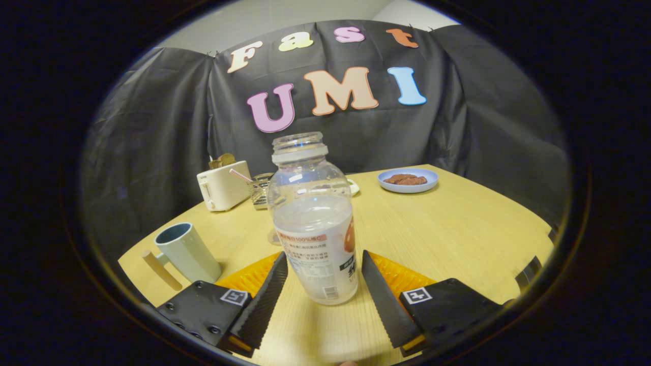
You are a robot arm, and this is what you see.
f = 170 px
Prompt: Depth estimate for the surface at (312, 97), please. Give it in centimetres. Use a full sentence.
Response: Along the camera's viewing axis, the surface at (312, 97) is 73.2 cm out.

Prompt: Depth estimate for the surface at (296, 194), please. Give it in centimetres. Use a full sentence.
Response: Along the camera's viewing axis, the surface at (296, 194) is 10.1 cm out.

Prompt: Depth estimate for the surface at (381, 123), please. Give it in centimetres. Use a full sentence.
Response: Along the camera's viewing axis, the surface at (381, 123) is 72.0 cm out.

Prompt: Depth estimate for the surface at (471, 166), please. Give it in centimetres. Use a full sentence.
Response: Along the camera's viewing axis, the surface at (471, 166) is 63.7 cm out.

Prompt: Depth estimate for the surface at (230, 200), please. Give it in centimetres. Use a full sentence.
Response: Along the camera's viewing axis, the surface at (230, 200) is 49.5 cm out.

